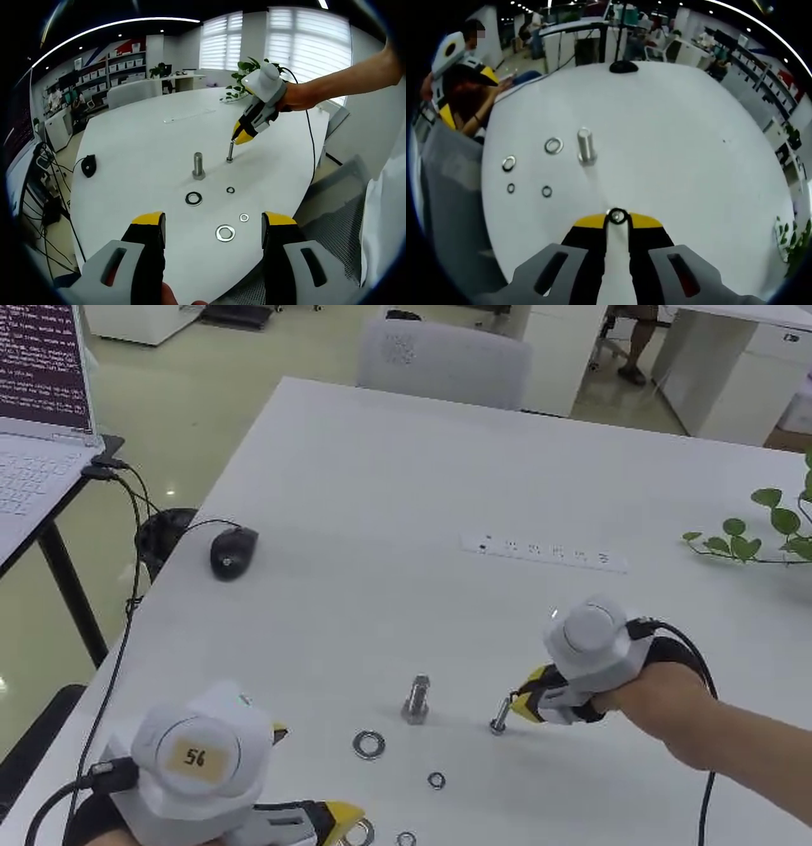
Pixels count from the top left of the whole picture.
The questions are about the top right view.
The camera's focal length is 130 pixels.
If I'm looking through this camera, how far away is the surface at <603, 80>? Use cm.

36.9

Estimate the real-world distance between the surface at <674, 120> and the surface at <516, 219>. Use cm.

38.7

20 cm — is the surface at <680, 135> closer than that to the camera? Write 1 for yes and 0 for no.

0

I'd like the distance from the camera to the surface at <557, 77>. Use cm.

36.7

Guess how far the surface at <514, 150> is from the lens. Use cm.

21.9

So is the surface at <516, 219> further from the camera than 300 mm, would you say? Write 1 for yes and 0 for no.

0

